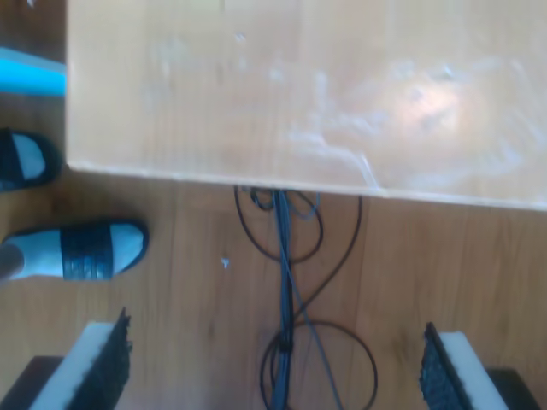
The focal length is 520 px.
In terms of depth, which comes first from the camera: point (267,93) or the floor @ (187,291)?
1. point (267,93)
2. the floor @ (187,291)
1
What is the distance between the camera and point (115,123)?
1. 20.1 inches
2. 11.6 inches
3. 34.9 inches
2
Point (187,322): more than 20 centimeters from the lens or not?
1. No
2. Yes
2
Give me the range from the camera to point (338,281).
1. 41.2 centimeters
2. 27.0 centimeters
1
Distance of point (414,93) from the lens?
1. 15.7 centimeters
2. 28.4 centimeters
2
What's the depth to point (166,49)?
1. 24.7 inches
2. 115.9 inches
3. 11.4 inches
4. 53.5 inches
3
